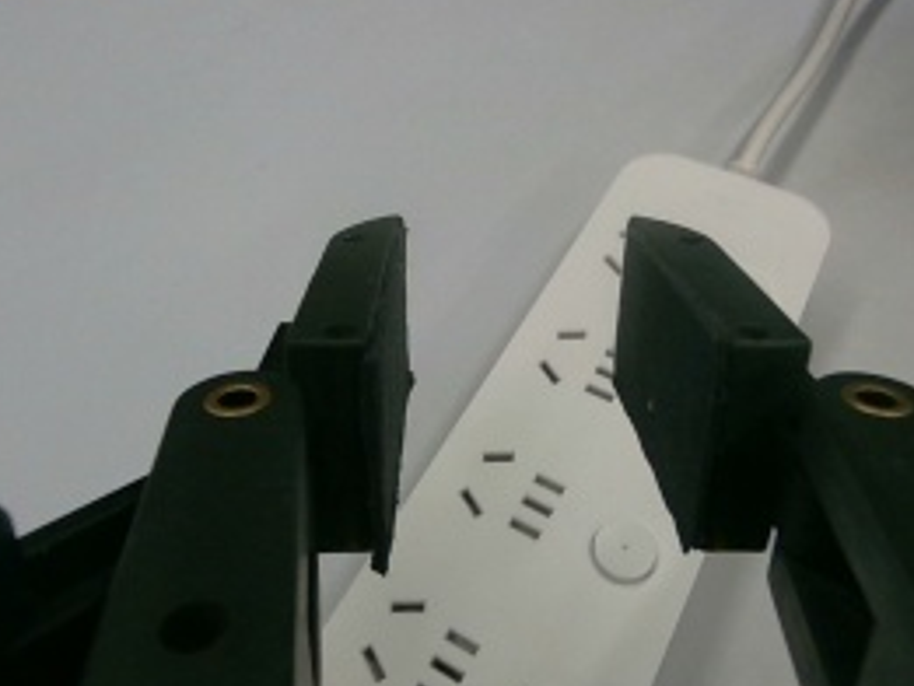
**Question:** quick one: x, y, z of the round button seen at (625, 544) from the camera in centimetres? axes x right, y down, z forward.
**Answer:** [3.8, 5.3, 17.7]

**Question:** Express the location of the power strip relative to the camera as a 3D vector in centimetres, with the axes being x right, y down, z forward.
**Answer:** [1.0, 7.1, 16.7]

